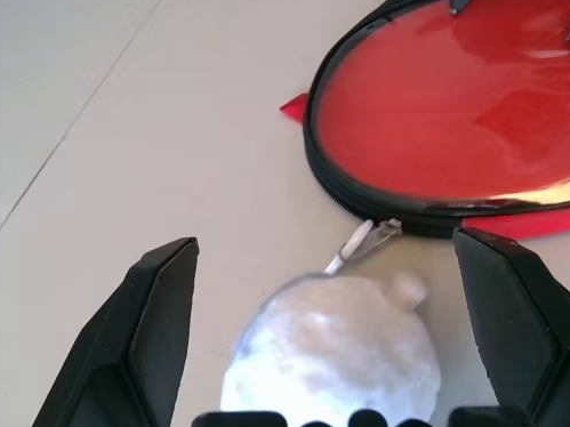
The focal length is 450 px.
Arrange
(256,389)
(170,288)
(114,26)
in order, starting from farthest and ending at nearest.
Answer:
(114,26) > (256,389) > (170,288)

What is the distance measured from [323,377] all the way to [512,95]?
0.549 feet

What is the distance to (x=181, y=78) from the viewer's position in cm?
37.3

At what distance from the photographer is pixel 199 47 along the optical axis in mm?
387

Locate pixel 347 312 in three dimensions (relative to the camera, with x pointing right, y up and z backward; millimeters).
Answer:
(21, -33, -150)

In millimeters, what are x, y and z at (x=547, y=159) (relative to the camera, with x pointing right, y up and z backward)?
(113, 23, -192)

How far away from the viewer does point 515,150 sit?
0.663 feet

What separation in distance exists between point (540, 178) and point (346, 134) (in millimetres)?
101

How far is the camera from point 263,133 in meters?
0.29

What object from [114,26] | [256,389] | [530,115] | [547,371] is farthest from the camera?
[114,26]

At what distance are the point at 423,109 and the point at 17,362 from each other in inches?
11.03

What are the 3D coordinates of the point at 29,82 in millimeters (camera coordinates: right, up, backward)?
(-280, 143, -503)

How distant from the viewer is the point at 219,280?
9.56 inches

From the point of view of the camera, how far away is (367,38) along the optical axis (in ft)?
0.95

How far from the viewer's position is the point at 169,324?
0.327ft

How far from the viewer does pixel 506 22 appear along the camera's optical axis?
244 mm

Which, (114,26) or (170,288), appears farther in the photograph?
(114,26)

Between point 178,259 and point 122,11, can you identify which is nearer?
point 178,259

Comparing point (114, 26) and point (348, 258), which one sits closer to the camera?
point (348, 258)

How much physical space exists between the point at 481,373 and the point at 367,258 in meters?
0.07

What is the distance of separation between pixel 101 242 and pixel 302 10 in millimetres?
226

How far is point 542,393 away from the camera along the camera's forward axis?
76 millimetres

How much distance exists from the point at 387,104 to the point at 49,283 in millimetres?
245
